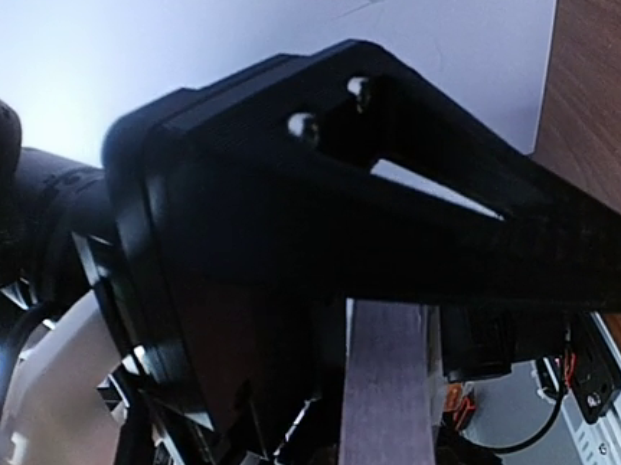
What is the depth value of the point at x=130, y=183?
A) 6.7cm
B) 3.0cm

A

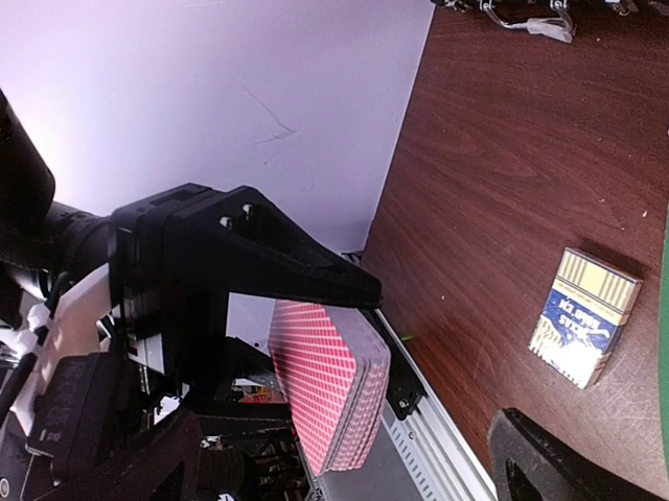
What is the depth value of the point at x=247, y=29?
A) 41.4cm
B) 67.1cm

A

